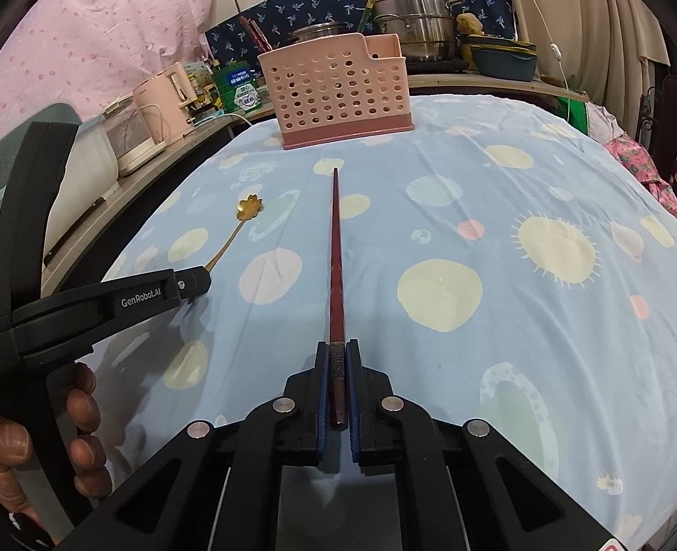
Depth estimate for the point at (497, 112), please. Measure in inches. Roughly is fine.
Approximately 14 inches.
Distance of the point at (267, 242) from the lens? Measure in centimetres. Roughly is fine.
About 20 centimetres.
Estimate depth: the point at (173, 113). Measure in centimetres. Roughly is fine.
61 centimetres, roughly.
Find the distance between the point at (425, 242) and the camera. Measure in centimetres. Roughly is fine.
Its depth is about 17 centimetres.
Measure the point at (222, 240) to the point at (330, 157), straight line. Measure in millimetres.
154 millimetres or so.
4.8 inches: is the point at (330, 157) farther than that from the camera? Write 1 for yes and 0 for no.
1
